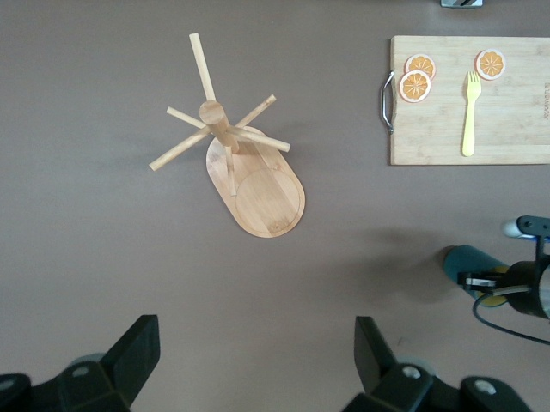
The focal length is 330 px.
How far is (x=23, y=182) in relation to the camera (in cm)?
59.6

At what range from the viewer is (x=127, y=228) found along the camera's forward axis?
615 mm

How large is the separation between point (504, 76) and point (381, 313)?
1.686 feet

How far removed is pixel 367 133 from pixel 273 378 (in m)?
0.510

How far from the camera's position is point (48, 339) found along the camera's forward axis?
61.7 centimetres

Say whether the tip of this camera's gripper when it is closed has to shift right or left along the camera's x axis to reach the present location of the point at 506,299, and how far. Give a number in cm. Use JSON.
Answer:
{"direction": "right", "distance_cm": 31.9}

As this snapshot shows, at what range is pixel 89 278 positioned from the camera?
2.018ft

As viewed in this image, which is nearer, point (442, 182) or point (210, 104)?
point (210, 104)

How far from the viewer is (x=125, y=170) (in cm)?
60.8

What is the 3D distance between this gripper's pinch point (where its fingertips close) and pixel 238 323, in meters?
0.505

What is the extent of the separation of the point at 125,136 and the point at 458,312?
732 millimetres

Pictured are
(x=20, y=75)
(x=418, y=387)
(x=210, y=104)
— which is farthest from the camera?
(x=20, y=75)

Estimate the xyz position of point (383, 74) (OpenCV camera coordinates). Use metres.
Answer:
(0.201, -0.257, 0.629)

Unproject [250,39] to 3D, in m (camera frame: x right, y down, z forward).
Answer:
(-0.050, -0.315, 0.610)

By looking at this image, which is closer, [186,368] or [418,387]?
[418,387]

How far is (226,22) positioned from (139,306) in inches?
21.74

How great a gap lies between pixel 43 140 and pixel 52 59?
0.144m

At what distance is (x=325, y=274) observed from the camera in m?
0.645

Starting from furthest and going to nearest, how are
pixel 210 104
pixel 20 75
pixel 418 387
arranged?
pixel 20 75, pixel 210 104, pixel 418 387

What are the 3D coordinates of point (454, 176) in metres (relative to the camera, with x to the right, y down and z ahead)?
(0.347, -0.066, 0.651)

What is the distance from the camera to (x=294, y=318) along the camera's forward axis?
647 mm

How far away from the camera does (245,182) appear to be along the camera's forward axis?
0.615 metres

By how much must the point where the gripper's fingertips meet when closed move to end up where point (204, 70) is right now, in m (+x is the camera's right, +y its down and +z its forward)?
(-0.068, -0.211, 0.191)

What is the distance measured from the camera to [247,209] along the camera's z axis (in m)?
0.619

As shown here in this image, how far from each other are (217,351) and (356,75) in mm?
589

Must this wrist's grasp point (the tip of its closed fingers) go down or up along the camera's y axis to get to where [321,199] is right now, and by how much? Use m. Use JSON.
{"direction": "up", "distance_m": 0.082}

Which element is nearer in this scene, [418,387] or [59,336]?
[418,387]
